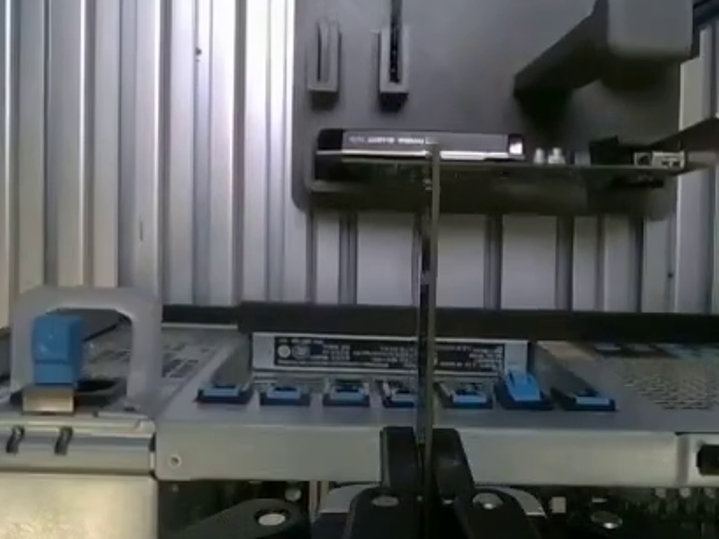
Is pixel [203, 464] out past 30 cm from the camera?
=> No.
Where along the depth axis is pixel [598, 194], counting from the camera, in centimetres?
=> 37.0 cm.
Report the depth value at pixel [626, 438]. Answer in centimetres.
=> 21.0 cm.
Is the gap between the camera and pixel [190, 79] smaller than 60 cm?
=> Yes.
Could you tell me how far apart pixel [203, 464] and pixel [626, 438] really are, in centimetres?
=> 12.8 cm.
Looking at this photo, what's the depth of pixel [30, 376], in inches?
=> 8.6 in.
